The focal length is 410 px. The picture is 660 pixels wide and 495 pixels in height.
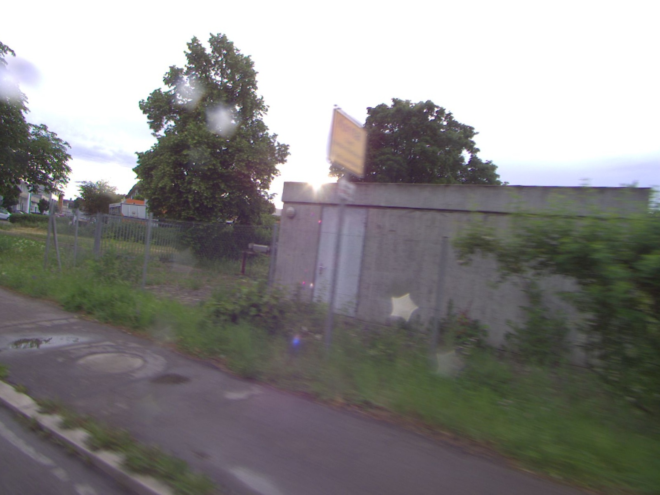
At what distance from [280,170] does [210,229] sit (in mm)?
4738

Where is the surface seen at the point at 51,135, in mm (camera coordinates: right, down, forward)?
(-17834, -6892, 25166)

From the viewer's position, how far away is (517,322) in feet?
26.4

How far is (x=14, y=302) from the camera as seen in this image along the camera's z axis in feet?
21.3

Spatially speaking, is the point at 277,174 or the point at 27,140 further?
the point at 27,140

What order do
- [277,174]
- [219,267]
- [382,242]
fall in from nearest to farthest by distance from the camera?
1. [382,242]
2. [219,267]
3. [277,174]

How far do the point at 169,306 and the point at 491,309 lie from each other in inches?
246

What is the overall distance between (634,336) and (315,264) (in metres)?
6.78

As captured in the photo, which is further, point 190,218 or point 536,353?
point 190,218

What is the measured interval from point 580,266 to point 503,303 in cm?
373

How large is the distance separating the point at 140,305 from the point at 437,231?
6025 millimetres

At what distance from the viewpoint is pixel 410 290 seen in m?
9.07

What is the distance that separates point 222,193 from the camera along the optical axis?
20054mm

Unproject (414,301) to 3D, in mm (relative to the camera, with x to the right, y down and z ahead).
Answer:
(1837, 1144, 9003)

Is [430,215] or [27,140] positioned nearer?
[430,215]

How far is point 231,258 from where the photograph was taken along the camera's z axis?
22.6m

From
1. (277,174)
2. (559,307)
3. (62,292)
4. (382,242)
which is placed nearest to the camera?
(62,292)

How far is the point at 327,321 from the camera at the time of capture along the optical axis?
618 cm

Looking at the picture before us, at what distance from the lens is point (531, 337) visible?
791 centimetres

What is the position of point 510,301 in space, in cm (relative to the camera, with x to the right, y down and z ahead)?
(351, 102, 815)

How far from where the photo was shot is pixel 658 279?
431cm

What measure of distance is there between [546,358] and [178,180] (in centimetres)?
1732

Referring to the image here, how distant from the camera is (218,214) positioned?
67.0 feet
